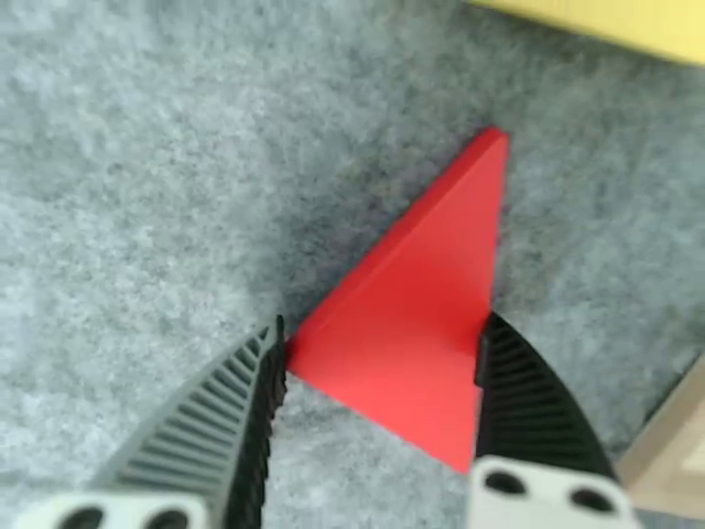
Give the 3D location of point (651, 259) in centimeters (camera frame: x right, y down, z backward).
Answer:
(7.1, -0.2, -11.8)

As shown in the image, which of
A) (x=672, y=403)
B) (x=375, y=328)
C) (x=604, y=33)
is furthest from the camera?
(x=672, y=403)

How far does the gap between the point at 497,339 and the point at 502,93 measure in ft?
0.173

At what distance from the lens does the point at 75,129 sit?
103 mm

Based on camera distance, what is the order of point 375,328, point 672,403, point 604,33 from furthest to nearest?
point 672,403 → point 375,328 → point 604,33

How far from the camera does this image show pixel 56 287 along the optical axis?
11.8cm

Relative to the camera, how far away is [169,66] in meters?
0.098

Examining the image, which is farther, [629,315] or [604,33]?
[629,315]

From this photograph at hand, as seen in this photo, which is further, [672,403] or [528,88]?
[672,403]

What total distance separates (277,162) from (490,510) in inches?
2.98

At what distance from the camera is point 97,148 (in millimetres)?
104

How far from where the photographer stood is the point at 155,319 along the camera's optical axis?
122 millimetres

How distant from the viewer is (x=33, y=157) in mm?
105

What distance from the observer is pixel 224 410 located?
92 mm

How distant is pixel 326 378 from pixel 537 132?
0.073 metres

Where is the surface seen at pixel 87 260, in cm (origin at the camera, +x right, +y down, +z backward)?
(-6.1, -0.2, -11.5)

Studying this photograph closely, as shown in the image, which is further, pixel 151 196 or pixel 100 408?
pixel 100 408

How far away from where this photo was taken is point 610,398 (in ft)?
0.449

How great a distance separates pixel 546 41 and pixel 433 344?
0.224 feet

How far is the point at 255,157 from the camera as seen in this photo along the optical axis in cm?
10.6

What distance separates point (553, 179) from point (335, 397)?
2.81 inches

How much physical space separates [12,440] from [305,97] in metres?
0.123

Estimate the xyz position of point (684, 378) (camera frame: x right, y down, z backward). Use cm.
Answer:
(9.0, 3.0, -13.4)
